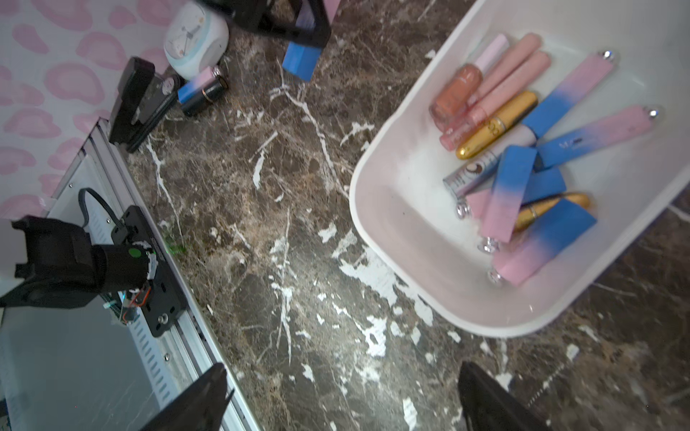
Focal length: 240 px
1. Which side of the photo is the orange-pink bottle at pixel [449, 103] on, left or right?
right
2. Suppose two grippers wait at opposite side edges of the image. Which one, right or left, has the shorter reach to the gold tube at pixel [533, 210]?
right
